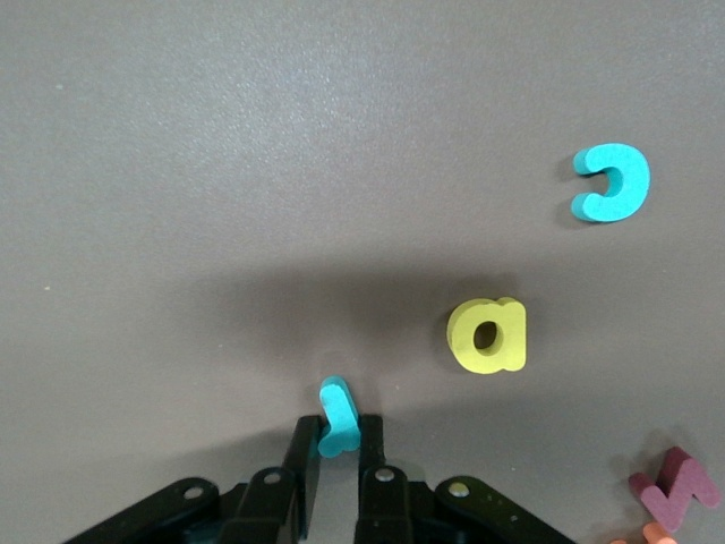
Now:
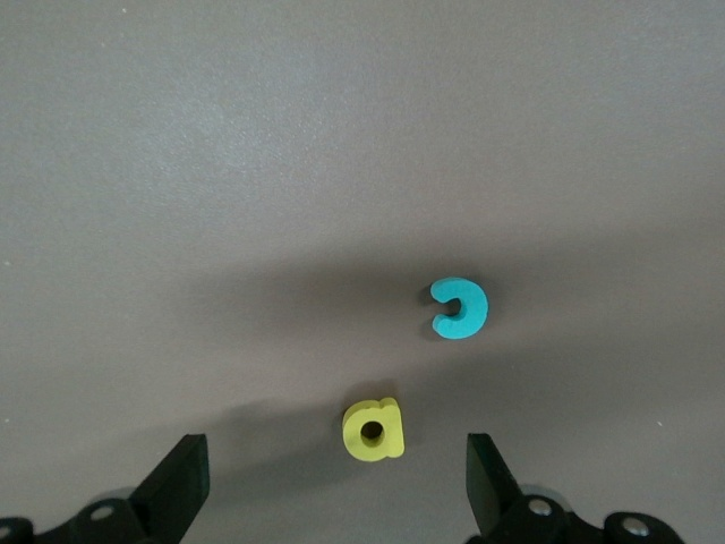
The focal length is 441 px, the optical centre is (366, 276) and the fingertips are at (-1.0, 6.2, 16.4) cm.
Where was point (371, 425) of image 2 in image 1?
[486, 326]
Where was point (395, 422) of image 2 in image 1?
[517, 324]
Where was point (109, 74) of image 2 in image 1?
out of view
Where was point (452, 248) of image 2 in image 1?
[606, 105]
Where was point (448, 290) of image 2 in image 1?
[600, 157]
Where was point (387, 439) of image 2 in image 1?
[506, 346]
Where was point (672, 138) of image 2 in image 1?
out of view
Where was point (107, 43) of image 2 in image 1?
out of view
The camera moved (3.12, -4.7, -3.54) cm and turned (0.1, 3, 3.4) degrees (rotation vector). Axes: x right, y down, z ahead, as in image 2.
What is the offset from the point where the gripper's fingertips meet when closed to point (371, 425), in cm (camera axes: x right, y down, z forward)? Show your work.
Same point in image 1: (486, 326)
Lens distortion: small
Without the rotation = (486, 326) rotated by (-0.1, -3, -3.4) degrees = (464, 320)
Disparity in y = 320 - 425 = -105 px
Pixels from centre = 320 - 276 = 44 px
Depth = (focal length * move down - pixels from centre * move ahead) / disparity = (441 * (-4.7) - 44 * (-3.54)) / (-105) = (-2072.7 - (-155.76)) / (-105) = -1916.94 / (-105) = 18.3 cm
Right of the camera = (x - centre x) * depth / focal length = (371 - 366) * 18.3 / 441 = 0.2 cm
Down from the camera = (y - centre y) * depth / focal length = (425 - 276) * 18.3 / 441 = 6.2 cm
Offset = (right, down, depth) - fingertips = (0.2, 6.2, 18.3) - (-1.0, 6.2, 16.4) = (1.2, 0.0, 1.9) cm
Between the fingers? no
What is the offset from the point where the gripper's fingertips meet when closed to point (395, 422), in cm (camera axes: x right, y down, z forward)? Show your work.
Same point in image 1: (517, 324)
Lens distortion: small
Without the rotation = (517, 324) rotated by (-0.1, -3, -3.4) degrees = (494, 316)
Disparity in y = 316 - 422 = -106 px
Pixels from centre = 316 - 276 = 40 px
Depth = (focal length * move down - pixels from centre * move ahead) / disparity = (441 * (-4.7) - 40 * (-3.54)) / (-106) = (-2072.7 - (-141.6)) / (-106) = -1931.1 / (-106) = 18.2 cm
Right of the camera = (x - centre x) * depth / focal length = (395 - 366) * 18.2 / 441 = 1.2 cm
Down from the camera = (y - centre y) * depth / focal length = (422 - 276) * 18.2 / 441 = 6.0 cm
Offset = (right, down, depth) - fingertips = (1.2, 6.0, 18.2) - (-1.0, 6.2, 16.4) = (2.2, -0.2, 1.8) cm
Between the fingers? no
